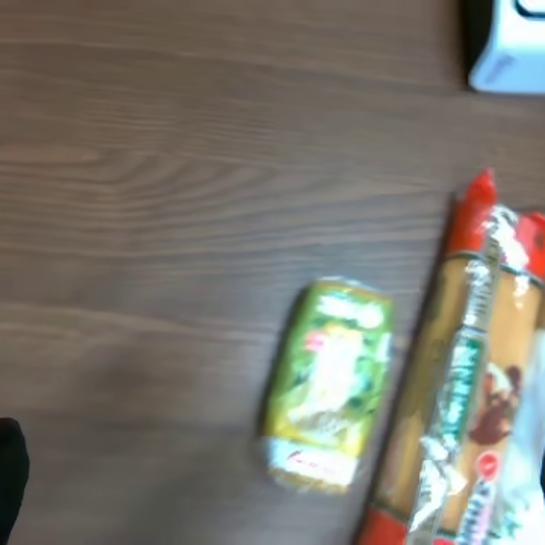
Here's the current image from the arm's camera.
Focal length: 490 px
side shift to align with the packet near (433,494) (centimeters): right by 10.0
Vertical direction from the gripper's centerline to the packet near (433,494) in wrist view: down
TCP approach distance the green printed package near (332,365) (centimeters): 19.6
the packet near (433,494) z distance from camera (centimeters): 30.8
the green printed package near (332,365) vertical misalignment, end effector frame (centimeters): down by 12.6
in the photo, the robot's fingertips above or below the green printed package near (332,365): below
